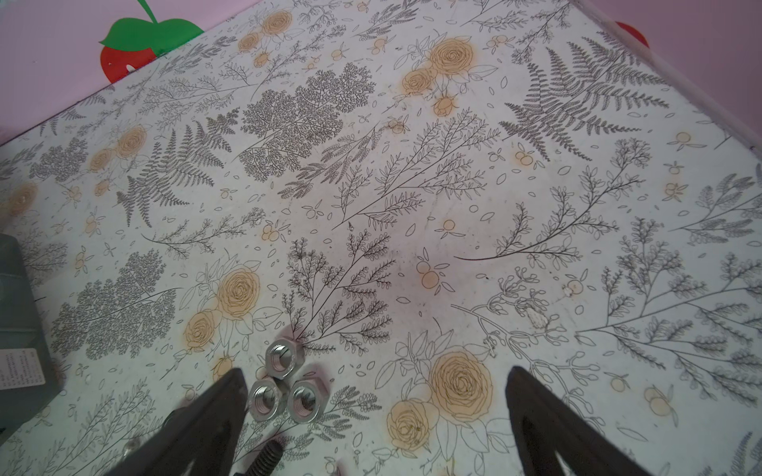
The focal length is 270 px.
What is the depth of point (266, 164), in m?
0.26
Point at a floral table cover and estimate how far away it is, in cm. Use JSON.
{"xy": [427, 187], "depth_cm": 22.2}
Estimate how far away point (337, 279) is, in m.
0.21
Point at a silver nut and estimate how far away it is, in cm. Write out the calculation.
Pixel: (284, 356)
Endpoints: (265, 358), (304, 358)
Apparent size = 304 - 265 = 39 px
Actual size ≈ 2.7 cm
Distance from the camera = focal length · actual size / apparent size = 270 · 2.7 / 39 = 18.7 cm
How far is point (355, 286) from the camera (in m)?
0.21
